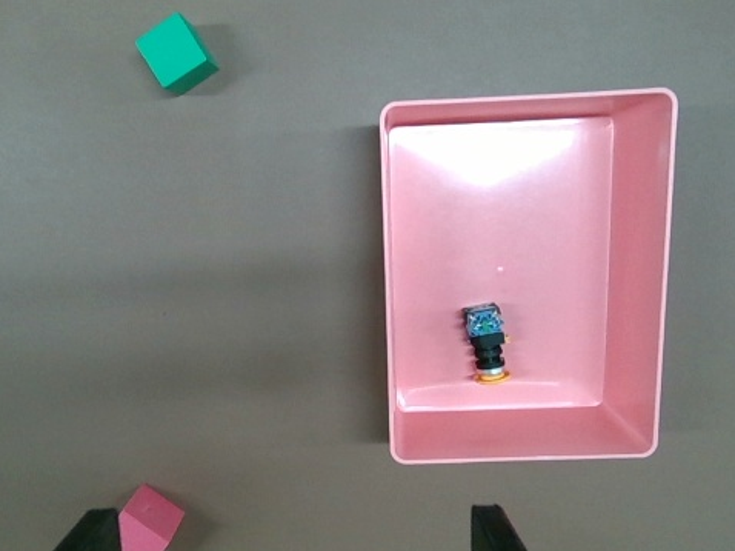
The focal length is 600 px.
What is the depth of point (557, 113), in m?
0.553
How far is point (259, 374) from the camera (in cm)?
64.3
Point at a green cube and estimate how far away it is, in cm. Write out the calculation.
Position in the image: (172, 50)
Edge pixels: (153, 70), (199, 40)
Apparent span = √((199 - 153)² + (70 - 40)²) = 55 px
True span ≈ 5.0 cm
Distance = focal length × true span / apparent span = 600 × 5.0 / 55 = 54.5 cm
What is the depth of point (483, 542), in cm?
13.4
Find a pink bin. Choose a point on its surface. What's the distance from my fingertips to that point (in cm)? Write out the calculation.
Where the fingertips would meet: pixel (296, 514), depth ≈ 16.4 cm
Pink bin: pixel (528, 202), depth ≈ 59.1 cm
Forward = object depth - fingertip depth = 59.1 - 16.4 = 42.7 cm
Right of the fingertips ≈ 20.2 cm
Down from the fingertips ≈ -15.5 cm
Total distance = √(forward² + right² + down²) = √(42.7² + 20.2² + (-15.5)²) = 49.7 cm
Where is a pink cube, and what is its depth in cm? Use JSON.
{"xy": [149, 517], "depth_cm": 63.9}
